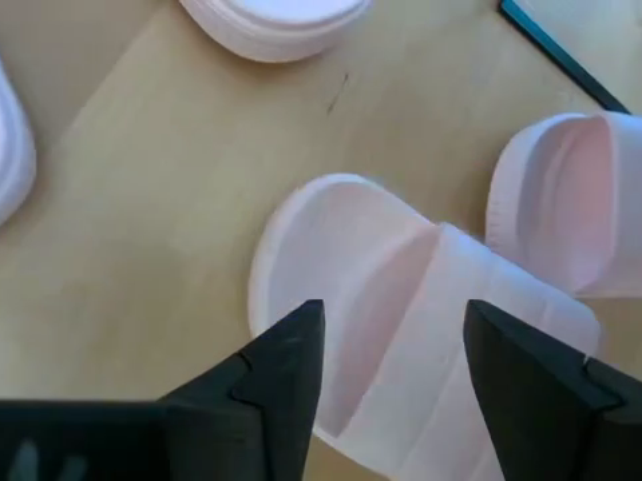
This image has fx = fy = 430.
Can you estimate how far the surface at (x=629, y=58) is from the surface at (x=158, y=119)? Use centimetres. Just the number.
32
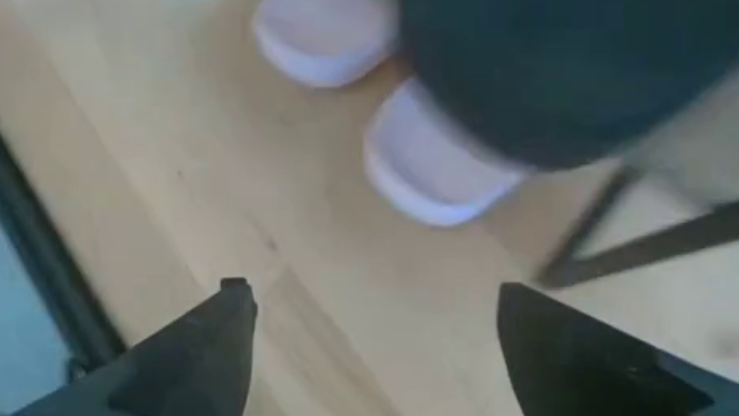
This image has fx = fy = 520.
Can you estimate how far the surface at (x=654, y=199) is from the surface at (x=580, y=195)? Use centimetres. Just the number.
4
